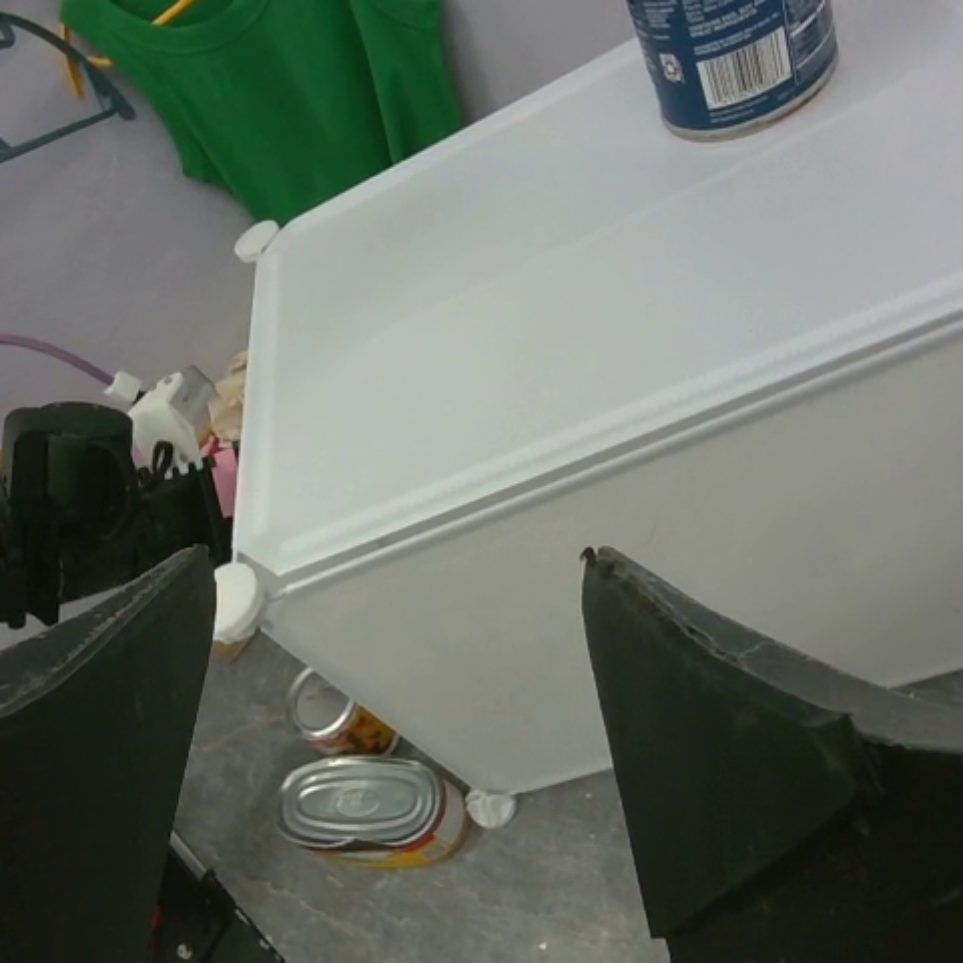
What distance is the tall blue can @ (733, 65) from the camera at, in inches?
13.8 in
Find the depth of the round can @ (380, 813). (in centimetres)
54.9 cm
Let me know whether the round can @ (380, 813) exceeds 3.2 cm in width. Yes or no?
yes
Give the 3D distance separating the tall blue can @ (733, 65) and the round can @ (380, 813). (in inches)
19.5 in
